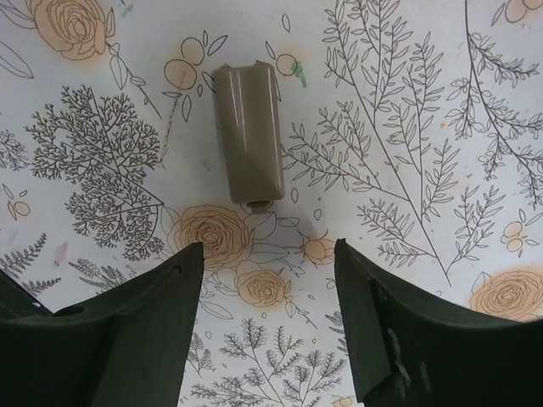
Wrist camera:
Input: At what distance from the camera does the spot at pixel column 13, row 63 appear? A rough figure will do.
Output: 128 mm
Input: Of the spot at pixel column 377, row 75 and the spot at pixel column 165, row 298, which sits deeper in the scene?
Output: the spot at pixel column 377, row 75
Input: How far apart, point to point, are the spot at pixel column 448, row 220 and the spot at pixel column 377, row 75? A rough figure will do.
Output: 82 mm
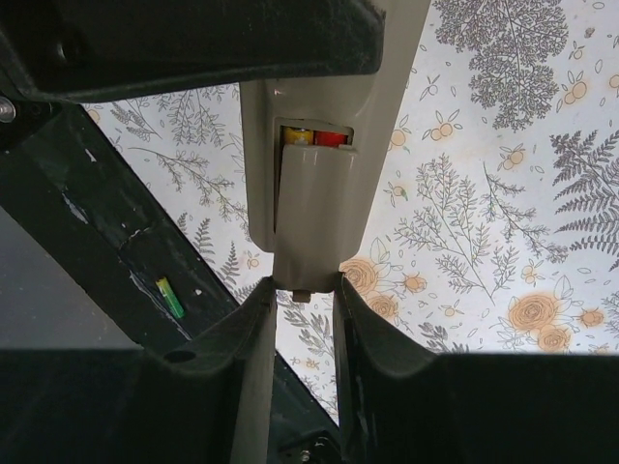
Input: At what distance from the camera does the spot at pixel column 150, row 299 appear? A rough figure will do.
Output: 364 mm
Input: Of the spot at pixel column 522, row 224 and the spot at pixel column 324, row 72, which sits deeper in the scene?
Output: the spot at pixel column 522, row 224
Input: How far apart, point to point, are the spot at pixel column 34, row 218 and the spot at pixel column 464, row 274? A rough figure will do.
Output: 386 mm
